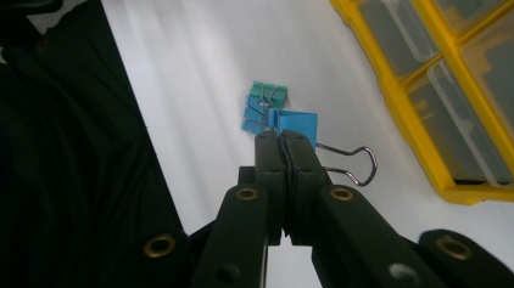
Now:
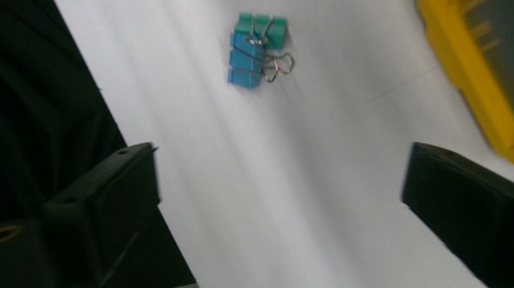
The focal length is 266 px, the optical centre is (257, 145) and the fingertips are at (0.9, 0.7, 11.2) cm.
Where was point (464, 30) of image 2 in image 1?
[409, 105]
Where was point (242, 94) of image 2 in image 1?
[252, 138]
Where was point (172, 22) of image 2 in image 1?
[205, 84]
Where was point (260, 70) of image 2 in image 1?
[266, 123]
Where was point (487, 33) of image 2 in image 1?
[424, 108]
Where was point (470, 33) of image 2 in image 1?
[413, 108]
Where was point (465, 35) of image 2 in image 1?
[410, 109]
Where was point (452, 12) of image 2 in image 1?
[400, 93]
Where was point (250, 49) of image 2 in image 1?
[259, 108]
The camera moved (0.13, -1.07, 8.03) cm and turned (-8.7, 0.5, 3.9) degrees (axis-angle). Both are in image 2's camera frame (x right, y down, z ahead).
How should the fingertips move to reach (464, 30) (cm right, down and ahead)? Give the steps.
In image 1: (409, 105)
Lens distortion: small
Corrected for the turn = (409, 105) rotated by (8.7, -0.5, -3.9) degrees = (407, 52)
Parallax in x = 407 - 464 = -57 px
Pixels from centre = 407 - 257 = 150 px
Depth = (focal length * move right - pixels from centre * move ahead) / parallax = (266 * 0.13 - 150 * 8.03) / (-57) = (34.58 - 1204.5) / (-57) = -1169.92 / (-57) = 20.5 cm
Right of the camera ≈ 16.1 cm
Down from the camera ≈ -9.0 cm
From the fingertips = (right, down, depth) - fingertips = (16.1, -9.0, 20.5) - (0.9, 0.7, 11.2) = (15.2, -9.7, 9.3) cm
Between the fingers? no
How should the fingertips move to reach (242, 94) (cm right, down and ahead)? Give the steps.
In image 1: (252, 138)
Lens distortion: small
Corrected for the turn = (252, 138) rotated by (8.7, -0.5, -3.9) degrees = (248, 98)
Parallax in x = 248 - 242 = 6 px, too small to triangulate
Estimated depth ≈ 24.0 cm
Right of the camera = (x - centre x) * depth / focal length = (242 - 257) * 24.0 / 266 = -1.4 cm
Down from the camera = (y - centre y) * depth / focal length = (94 - 145) * 24.0 / 266 = -4.6 cm
From the fingertips = (right, down, depth) - fingertips = (-1.4, -4.6, 24.0) - (0.9, 0.7, 11.2) = (-2.3, -5.3, 12.8) cm
Between the fingers? no
